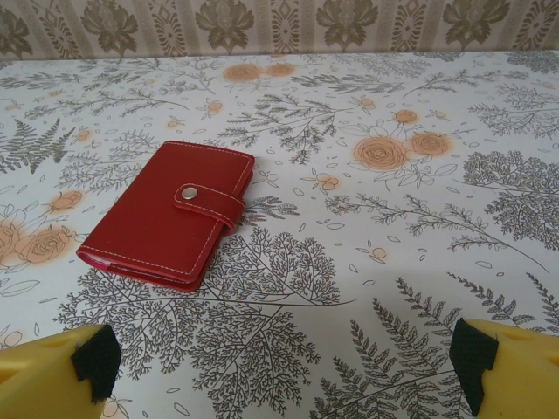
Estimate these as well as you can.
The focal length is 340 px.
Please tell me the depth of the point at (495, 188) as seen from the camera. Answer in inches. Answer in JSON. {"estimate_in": 9.2}
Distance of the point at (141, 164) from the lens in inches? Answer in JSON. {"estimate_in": 10.6}
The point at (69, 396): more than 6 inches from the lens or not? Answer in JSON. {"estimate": false}
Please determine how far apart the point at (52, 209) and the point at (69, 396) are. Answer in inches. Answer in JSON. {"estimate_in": 8.1}
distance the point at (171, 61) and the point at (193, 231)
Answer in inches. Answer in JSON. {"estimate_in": 10.6}
